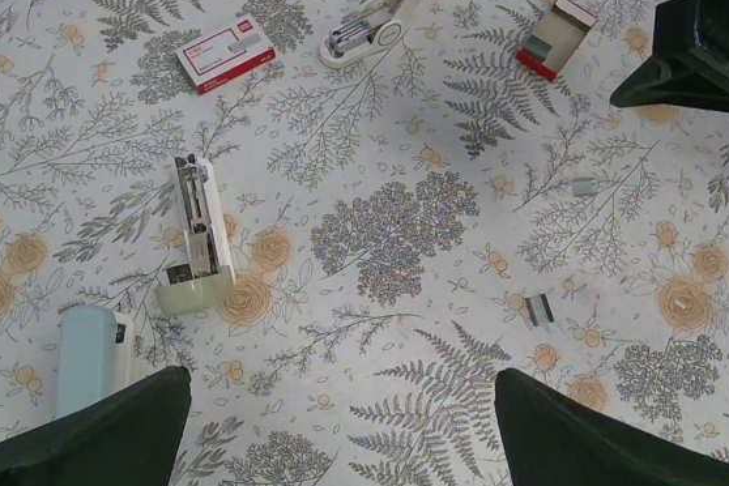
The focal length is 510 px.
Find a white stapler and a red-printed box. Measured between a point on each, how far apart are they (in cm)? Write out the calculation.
White stapler: at (201, 284), depth ≈ 29.0 cm
Red-printed box: at (225, 52), depth ≈ 39.0 cm
Difference across the image ≈ 18.5 cm
Depth difference = 39.0 - 29.0 = 10.0 cm
Distance = √(difference across the image² + depth difference²) = √(18.5² + 10.0²) = 21.0 cm
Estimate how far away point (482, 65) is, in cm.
41.1
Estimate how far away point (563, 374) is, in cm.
36.2
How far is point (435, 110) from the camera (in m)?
0.40
